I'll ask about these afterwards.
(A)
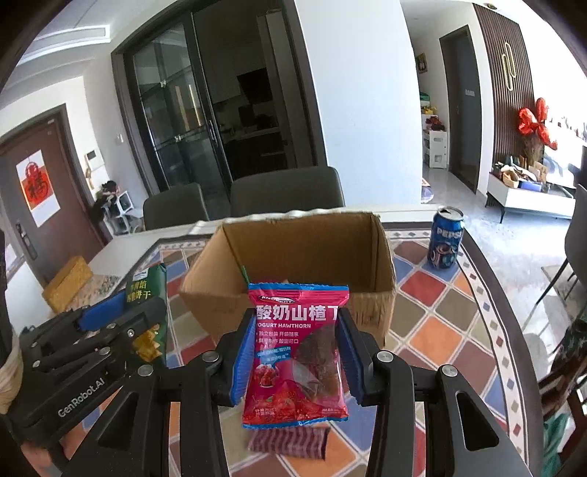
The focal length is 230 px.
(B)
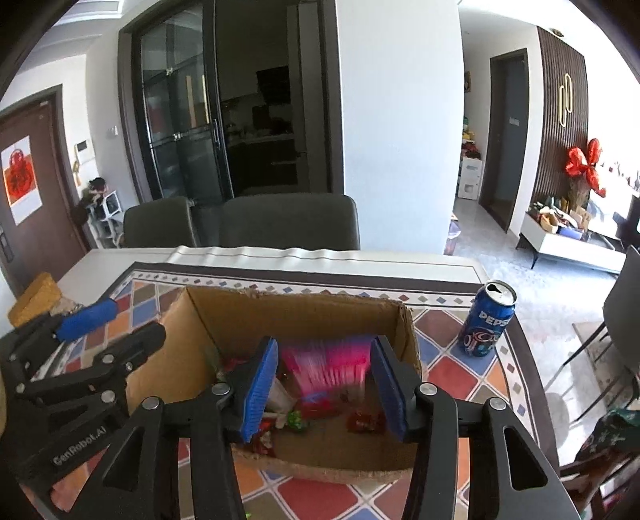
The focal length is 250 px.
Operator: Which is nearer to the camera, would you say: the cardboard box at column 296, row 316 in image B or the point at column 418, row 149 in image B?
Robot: cardboard box at column 296, row 316 in image B
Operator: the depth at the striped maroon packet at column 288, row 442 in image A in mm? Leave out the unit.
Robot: 195
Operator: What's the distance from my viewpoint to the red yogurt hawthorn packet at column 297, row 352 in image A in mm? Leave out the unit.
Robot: 107
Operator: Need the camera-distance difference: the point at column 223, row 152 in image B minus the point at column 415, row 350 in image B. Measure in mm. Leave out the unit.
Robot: 1104
